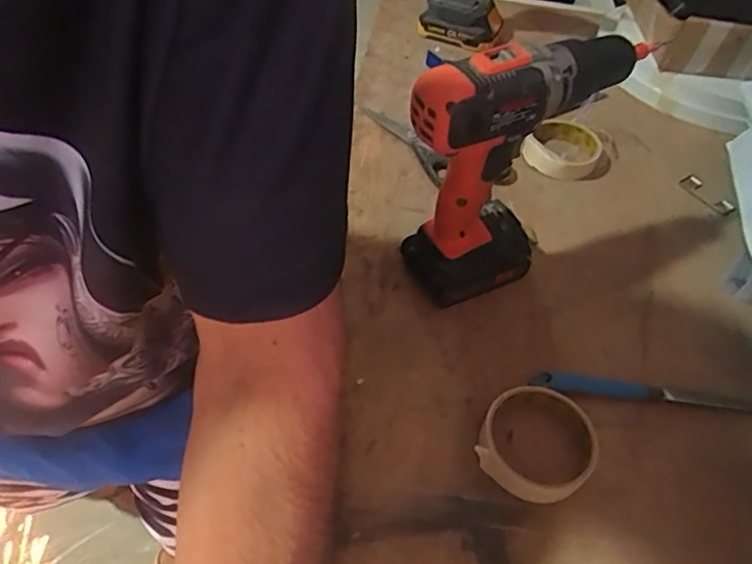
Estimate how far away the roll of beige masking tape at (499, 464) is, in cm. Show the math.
Opposite edges: (474, 446), (598, 445)
Physical size ≈ 9.6 cm
Size in pixels = √((598 - 474)² + (446 - 445)²) = 124 px
Focal length ≈ 580 px
Distance = focal length × physical size / size in pixels = 580 × 9.6 / 124 = 44.9 cm
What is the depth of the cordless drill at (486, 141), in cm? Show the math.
Opposite edges: (601, 36), (443, 306)
Physical size ≈ 26.9 cm
Size in pixels = √((601 - 443)² + (306 - 36)²) = 313 px
Distance = focal length × physical size / size in pixels = 580 × 26.9 / 313 = 49.8 cm
